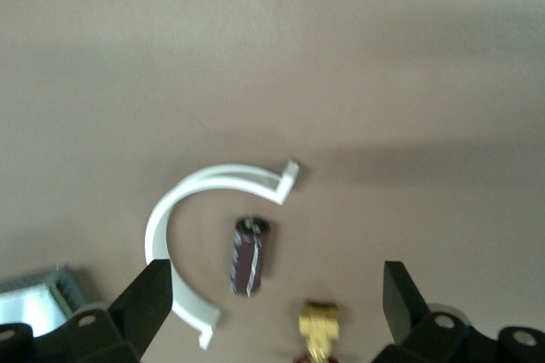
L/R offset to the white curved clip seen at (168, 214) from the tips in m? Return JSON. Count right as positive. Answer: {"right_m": -0.106}
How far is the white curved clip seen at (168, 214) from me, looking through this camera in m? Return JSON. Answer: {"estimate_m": 0.317}
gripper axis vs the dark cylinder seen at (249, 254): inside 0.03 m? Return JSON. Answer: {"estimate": false}
